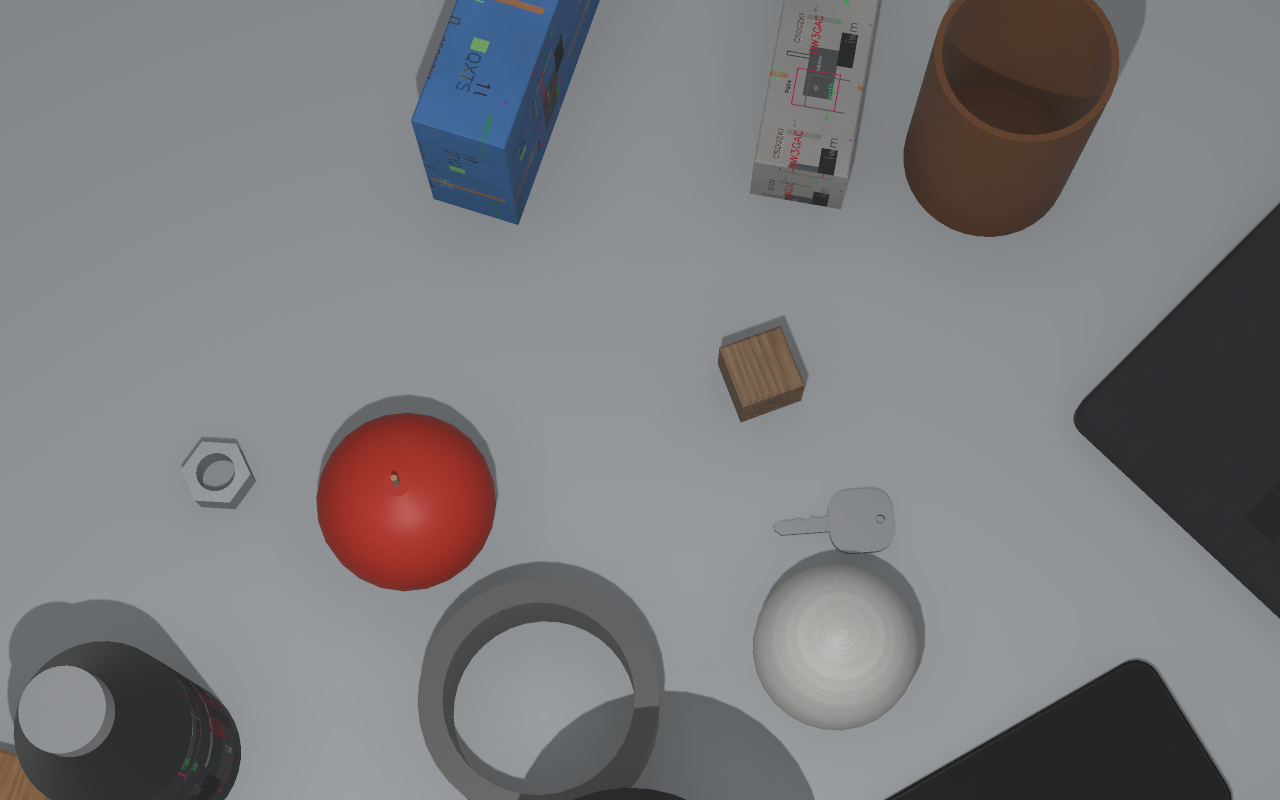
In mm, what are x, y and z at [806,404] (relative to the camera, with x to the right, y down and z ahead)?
(72, 2, 928)

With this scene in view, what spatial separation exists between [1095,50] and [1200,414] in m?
0.16

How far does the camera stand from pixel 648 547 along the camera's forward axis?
91.2 centimetres

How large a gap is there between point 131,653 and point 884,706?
291 millimetres

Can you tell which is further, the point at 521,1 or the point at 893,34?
the point at 893,34

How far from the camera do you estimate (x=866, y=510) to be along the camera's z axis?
35.92 inches

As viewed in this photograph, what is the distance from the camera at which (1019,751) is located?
2.889 feet

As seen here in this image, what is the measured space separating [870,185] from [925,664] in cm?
21.4

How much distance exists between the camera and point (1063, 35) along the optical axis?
88.9 centimetres

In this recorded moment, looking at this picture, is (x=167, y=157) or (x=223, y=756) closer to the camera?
(x=223, y=756)

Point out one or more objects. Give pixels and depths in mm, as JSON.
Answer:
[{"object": "ball", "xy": [835, 646], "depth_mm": 834}, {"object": "key", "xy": [850, 522], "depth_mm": 911}]

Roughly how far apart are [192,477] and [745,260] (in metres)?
0.26

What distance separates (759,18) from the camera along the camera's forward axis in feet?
3.20

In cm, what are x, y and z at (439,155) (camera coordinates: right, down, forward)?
(-8.4, -10.2, 89.5)

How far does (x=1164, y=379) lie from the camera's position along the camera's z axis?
91.7 centimetres

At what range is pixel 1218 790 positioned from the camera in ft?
2.87

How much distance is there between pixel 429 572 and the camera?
86.3cm
